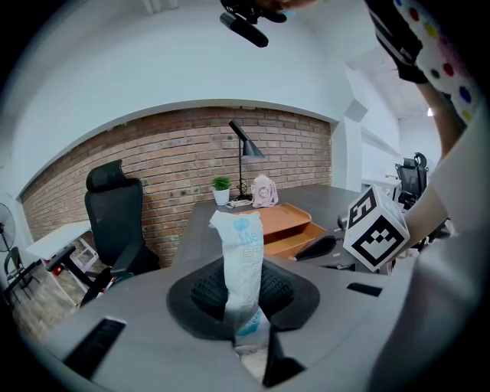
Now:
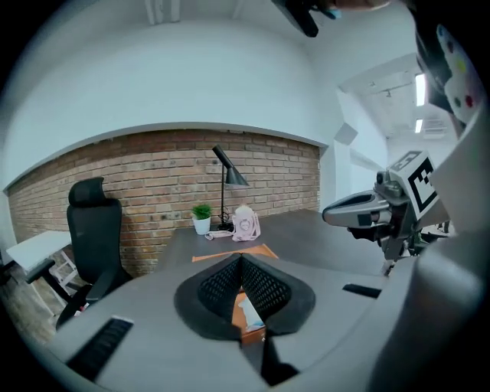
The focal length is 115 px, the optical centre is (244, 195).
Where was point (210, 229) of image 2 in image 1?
[230, 200]
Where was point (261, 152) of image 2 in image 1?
[274, 127]
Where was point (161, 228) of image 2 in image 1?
[181, 204]
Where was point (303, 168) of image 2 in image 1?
[315, 143]
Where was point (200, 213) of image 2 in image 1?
[220, 184]
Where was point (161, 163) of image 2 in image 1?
[178, 141]
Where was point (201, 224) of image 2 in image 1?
[221, 195]
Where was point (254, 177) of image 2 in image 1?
[268, 151]
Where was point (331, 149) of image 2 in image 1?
[341, 125]
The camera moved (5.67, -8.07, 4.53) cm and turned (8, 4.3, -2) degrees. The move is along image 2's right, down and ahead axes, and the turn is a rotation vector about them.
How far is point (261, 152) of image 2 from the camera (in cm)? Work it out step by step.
Same point in image 1: (274, 127)
Lens distortion: too large to triangulate
Estimated depth ~ 92.1 cm
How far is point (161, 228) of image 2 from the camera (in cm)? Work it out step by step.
Same point in image 1: (181, 204)
Lens distortion: too large to triangulate
Estimated depth ~ 71.1 cm
